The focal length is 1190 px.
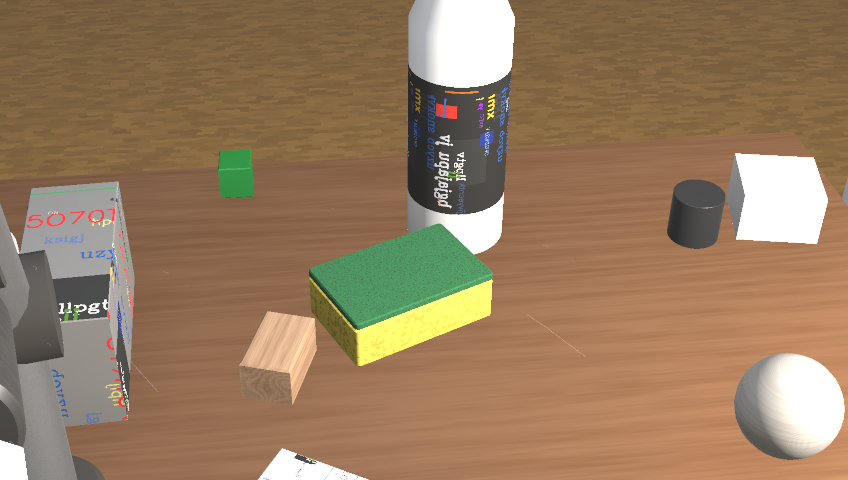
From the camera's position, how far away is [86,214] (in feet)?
2.677

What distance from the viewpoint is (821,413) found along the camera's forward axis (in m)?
0.720

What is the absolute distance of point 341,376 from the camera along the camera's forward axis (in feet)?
2.682

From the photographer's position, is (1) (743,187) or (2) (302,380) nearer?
(2) (302,380)

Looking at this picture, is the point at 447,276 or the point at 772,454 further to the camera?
the point at 447,276

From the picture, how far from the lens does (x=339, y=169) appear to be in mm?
1027

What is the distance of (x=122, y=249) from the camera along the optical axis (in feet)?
2.747

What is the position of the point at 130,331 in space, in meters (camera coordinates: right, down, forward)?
(-0.208, 0.065, 0.842)

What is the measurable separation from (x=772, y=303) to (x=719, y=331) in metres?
0.056

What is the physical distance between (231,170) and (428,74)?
0.710 feet

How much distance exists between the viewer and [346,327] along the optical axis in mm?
817

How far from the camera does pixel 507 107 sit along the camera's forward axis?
0.878m

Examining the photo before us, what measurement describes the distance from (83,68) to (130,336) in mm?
1934

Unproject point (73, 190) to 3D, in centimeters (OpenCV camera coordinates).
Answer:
(-24.8, -3.5, 83.9)

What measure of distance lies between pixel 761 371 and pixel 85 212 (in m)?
0.461

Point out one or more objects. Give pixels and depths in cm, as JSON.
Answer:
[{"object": "block", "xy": [235, 173], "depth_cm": 97.6}, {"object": "sponge", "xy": [400, 293], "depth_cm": 82.7}]

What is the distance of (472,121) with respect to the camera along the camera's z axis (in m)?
0.858

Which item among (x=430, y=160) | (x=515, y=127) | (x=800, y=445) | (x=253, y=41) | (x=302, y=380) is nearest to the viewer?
(x=800, y=445)
